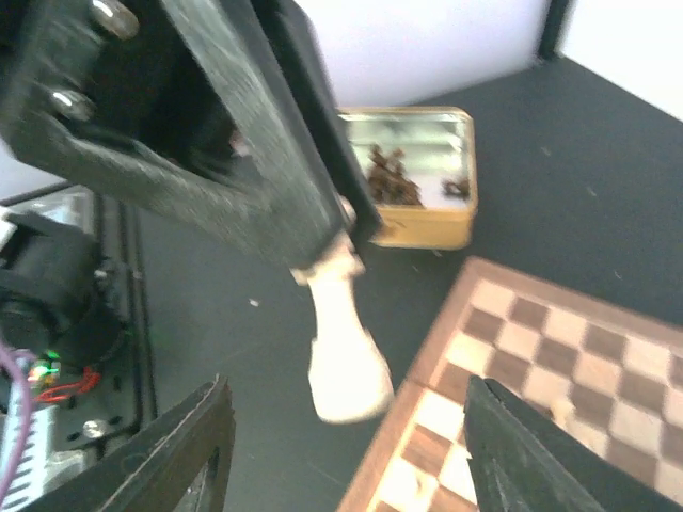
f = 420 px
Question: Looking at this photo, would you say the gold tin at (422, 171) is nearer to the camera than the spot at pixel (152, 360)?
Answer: no

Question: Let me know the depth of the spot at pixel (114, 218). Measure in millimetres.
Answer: 538

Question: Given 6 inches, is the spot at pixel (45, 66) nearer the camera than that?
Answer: yes

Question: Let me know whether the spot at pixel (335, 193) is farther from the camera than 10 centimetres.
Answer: no

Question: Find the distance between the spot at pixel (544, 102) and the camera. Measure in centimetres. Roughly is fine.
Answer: 61

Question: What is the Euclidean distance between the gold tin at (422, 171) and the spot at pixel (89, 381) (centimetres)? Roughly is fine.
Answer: 43

